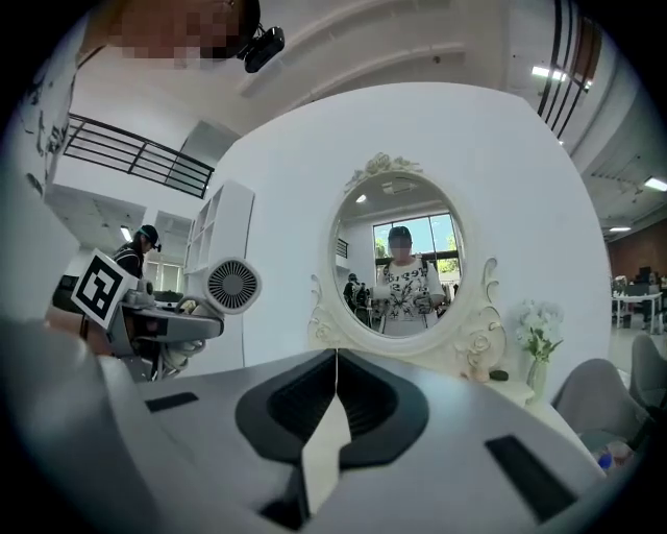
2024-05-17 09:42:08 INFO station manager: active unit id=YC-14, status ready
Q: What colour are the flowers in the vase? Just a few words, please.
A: White
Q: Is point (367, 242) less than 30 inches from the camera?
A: yes
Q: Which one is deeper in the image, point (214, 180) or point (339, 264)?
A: point (214, 180)
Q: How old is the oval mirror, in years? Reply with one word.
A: Unknown
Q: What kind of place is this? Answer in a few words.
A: A large indoor room
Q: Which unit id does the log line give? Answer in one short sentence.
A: The unit id in the log line is YC-14.
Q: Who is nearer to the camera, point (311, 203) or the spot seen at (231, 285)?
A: the spot seen at (231, 285)
